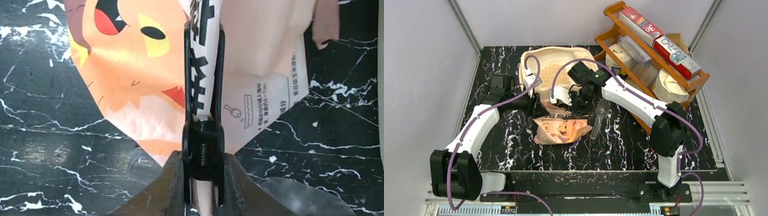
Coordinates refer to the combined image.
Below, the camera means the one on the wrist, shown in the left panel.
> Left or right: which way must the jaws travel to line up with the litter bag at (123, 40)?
Pretty sure it's left.
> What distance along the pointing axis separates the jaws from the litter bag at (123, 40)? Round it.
I'd say 7 centimetres.
